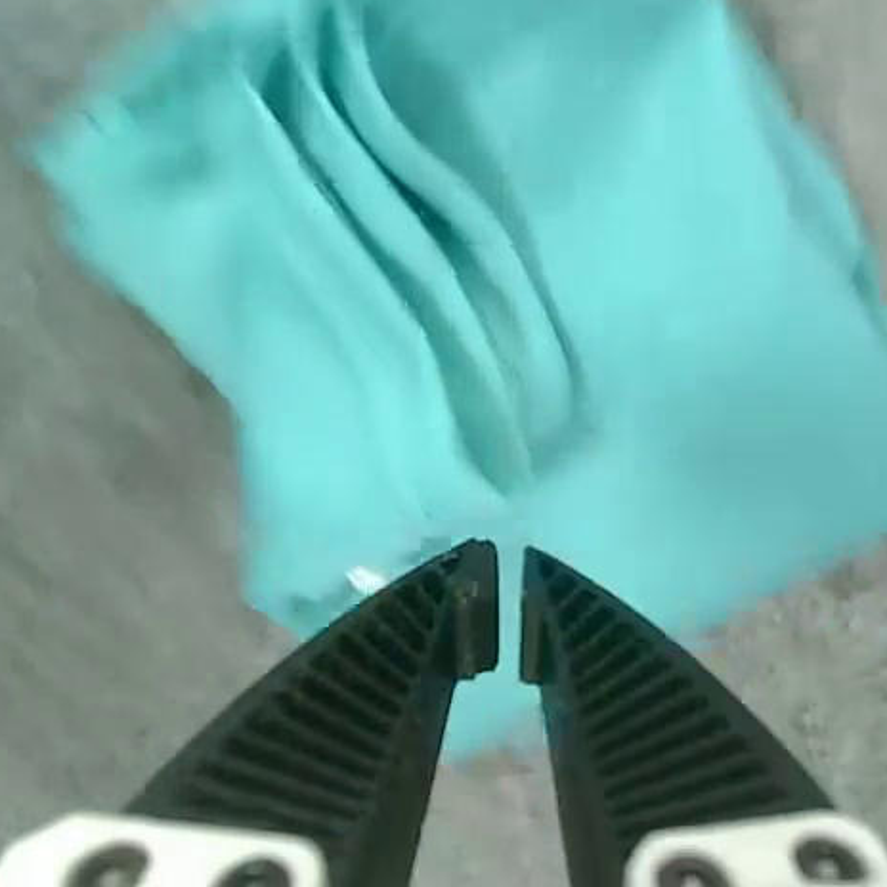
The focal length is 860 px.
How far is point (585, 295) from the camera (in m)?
0.190
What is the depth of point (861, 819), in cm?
24.5
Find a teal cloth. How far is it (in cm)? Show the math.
Pixel: (501, 245)
Endpoints: (235, 423), (809, 138)
Span in pixels = sqrt((809 - 235)^2 + (423 - 138)^2) = 641 px
Actual span ≈ 14.1 cm
Distance from the camera = focal length * actual span / span in pixels = 860 * 14.1 / 641 = 18.9 cm
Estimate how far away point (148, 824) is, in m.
0.074
